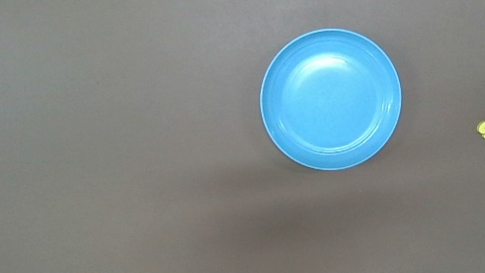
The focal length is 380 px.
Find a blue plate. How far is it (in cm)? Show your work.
Location: (331, 96)
Edge pixels: (260, 99), (400, 99)
Size in pixels = 400 - 260 = 140 px
Physical size ≈ 19.7 cm
Distance from the camera = focal length × physical size / size in pixels = 380 × 19.7 / 140 = 53.5 cm
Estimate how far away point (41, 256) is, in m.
0.602
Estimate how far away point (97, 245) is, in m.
0.599
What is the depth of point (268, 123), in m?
0.545
